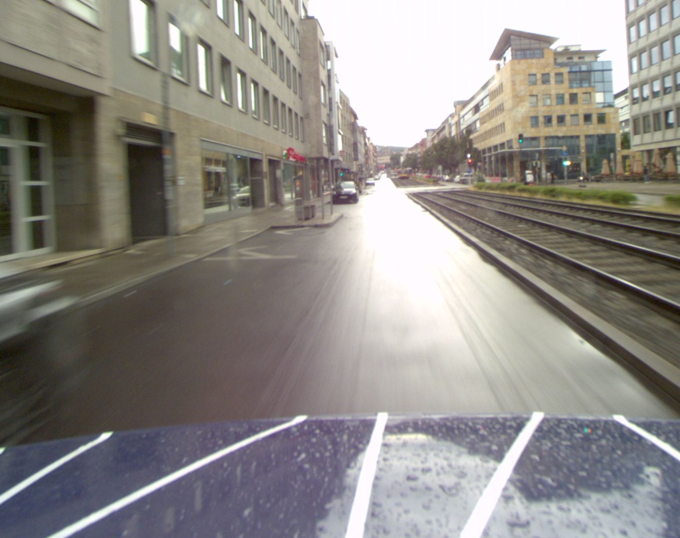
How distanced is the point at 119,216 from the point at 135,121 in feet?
8.00

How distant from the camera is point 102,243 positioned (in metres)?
10.5

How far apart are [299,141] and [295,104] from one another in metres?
2.67

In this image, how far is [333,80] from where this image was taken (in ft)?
165

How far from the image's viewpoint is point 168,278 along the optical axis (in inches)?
345

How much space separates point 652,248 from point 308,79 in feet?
102

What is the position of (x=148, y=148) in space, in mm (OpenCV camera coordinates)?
(-5193, -3329, 12791)

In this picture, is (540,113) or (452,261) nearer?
(452,261)

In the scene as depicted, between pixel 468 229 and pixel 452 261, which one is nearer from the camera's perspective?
pixel 452 261

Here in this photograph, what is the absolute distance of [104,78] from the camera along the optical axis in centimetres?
972

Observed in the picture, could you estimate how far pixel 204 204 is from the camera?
15.8 meters

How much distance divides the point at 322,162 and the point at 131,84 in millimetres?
29857

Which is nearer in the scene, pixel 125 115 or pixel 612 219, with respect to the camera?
pixel 125 115

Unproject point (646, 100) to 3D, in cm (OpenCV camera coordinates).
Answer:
(3174, -1704, 4244)

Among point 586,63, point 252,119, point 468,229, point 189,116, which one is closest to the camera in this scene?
point 468,229

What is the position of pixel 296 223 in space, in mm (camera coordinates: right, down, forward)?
(-1533, -1712, 17050)

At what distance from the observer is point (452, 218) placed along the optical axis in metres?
16.9

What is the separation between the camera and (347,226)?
53.5 feet

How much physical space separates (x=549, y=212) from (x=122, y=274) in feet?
51.4

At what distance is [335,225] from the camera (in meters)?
16.6

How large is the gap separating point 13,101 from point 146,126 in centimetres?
382

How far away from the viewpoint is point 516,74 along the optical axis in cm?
6510

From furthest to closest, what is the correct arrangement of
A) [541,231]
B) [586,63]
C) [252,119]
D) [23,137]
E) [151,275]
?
[586,63] → [252,119] → [541,231] → [23,137] → [151,275]
